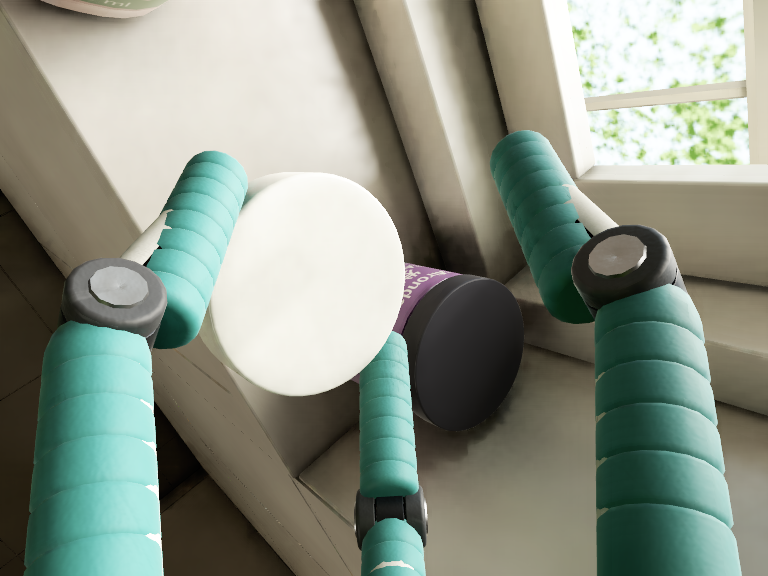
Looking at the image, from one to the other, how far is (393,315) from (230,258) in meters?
0.05

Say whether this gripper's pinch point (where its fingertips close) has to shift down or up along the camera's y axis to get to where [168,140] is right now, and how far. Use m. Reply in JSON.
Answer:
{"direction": "up", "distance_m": 0.066}

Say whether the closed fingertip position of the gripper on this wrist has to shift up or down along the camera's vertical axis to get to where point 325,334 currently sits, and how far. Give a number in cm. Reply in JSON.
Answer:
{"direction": "down", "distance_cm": 1.8}

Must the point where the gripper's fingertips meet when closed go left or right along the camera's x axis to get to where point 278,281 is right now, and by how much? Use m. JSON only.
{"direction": "left", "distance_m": 0.023}

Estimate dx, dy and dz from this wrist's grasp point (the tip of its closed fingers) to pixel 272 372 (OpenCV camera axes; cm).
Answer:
(-2.5, 2.7, 0.2)

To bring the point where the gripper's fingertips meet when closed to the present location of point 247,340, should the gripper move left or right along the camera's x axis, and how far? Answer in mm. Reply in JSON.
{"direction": "left", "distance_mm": 29}

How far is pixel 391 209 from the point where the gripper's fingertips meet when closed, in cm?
23.9

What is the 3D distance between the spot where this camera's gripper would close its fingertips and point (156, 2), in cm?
17.2

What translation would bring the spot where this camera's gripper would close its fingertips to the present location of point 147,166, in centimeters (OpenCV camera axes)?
(-11.3, -5.3, 13.7)

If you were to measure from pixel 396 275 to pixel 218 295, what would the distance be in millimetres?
50

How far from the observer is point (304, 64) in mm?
309

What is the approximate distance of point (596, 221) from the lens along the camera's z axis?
90 millimetres

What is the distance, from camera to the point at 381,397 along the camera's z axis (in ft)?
0.46

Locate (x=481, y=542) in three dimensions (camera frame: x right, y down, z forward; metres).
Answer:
(0.048, 0.124, 0.268)

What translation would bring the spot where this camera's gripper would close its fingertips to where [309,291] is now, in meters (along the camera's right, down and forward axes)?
(-0.016, 0.007, 0.004)

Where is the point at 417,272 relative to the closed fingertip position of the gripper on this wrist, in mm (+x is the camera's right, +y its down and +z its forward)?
(21, -2, 186)

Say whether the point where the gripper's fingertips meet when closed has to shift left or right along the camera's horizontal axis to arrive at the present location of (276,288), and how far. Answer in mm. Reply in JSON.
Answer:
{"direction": "left", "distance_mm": 23}

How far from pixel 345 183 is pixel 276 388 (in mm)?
53

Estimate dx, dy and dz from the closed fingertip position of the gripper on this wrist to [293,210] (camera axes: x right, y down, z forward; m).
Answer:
(-0.019, -0.011, -0.002)

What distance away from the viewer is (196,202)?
4.08 inches
